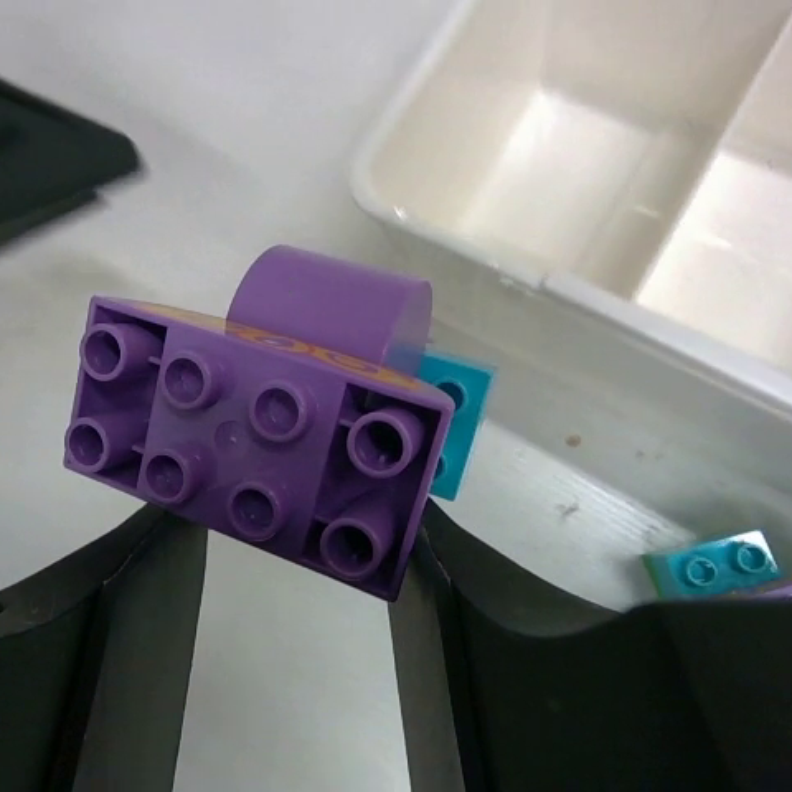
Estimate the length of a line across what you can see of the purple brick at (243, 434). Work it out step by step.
Real span ≈ 6.0 cm
Edges: (80, 378), (424, 497)
Apparent span = √((424 - 80)² + (497 - 378)²) = 364 px
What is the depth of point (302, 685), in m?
0.26
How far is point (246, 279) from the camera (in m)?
0.13
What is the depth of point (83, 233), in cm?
33.4
